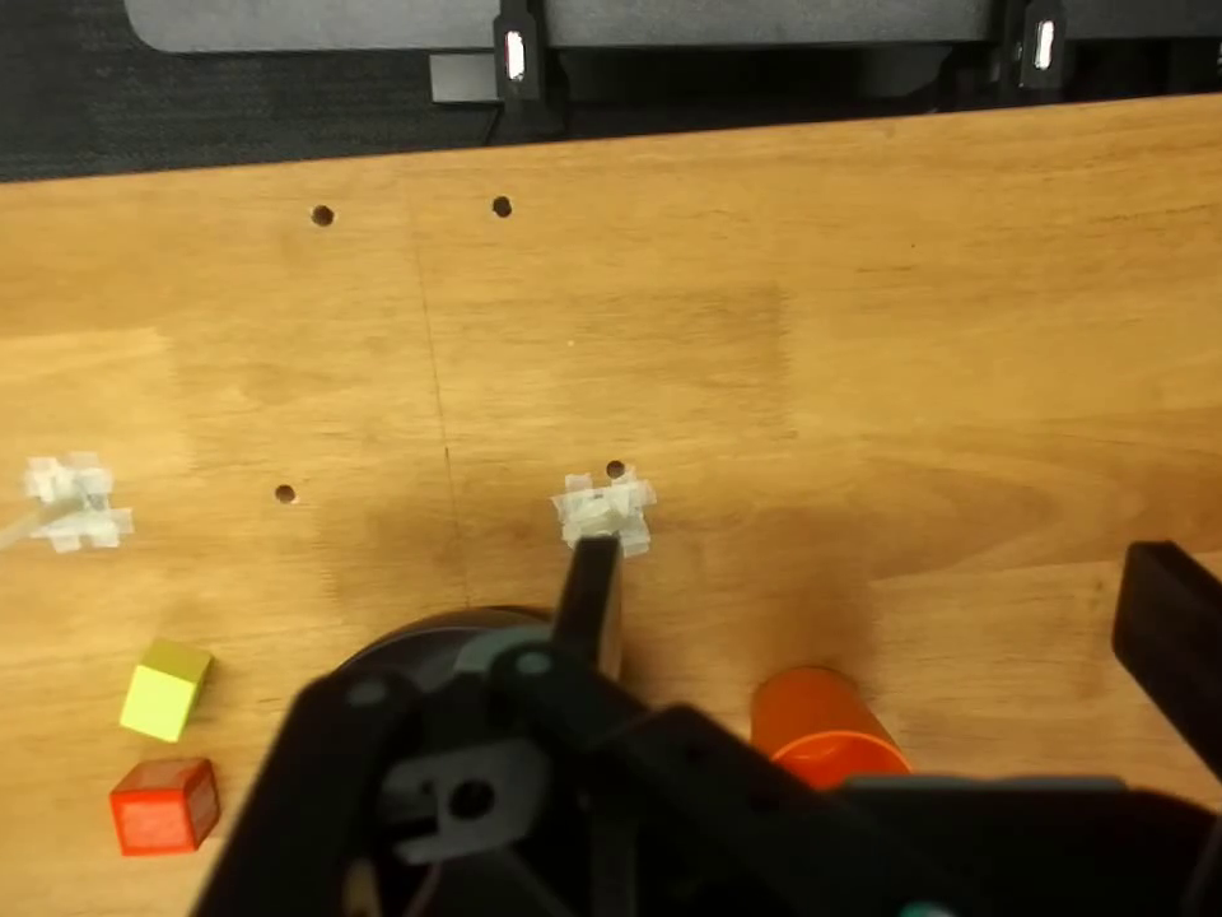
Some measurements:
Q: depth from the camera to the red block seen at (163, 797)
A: Somewhere near 0.456 metres.
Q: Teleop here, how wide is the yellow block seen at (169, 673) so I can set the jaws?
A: I'd put it at 0.031 metres.
